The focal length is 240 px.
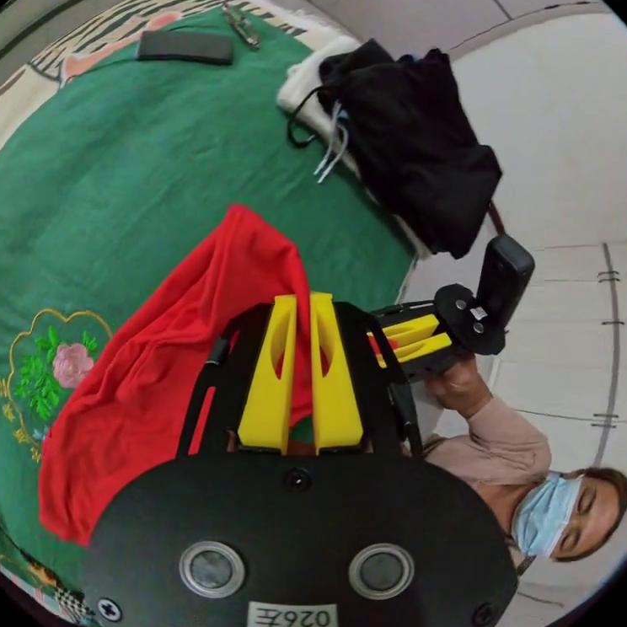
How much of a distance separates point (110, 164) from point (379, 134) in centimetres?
35.8

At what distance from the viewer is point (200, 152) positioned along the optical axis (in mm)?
242

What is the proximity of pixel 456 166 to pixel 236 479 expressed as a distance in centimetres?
52.0

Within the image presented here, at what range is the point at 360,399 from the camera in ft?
0.25

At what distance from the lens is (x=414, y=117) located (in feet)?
0.87

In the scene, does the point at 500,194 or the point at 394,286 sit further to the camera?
the point at 500,194

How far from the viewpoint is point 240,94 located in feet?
0.84

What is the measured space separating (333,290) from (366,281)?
0.07 metres

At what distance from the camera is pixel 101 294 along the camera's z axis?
19.4 centimetres

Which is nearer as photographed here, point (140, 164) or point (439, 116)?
point (140, 164)

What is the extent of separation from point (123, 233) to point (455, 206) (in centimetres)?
49.1

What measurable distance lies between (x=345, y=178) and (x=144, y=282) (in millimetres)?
348

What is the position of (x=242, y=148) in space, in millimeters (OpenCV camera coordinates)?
(-97, -227, 270)

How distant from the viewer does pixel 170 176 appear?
0.23 m

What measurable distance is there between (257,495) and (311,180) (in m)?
0.38

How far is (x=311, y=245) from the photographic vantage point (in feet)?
1.09

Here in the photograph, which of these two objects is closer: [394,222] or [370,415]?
[370,415]

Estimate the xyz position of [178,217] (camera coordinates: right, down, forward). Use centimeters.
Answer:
(-15.9, -11.1, 23.6)

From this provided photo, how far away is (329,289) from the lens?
35.2cm

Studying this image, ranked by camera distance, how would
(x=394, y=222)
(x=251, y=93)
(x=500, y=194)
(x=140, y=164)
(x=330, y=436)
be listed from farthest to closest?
(x=500, y=194) → (x=394, y=222) → (x=251, y=93) → (x=140, y=164) → (x=330, y=436)

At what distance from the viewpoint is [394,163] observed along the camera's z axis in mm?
304

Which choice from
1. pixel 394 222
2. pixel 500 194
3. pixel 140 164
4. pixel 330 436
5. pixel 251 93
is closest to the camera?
pixel 330 436

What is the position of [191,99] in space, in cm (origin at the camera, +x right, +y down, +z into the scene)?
(-17.2, -30.2, 22.2)
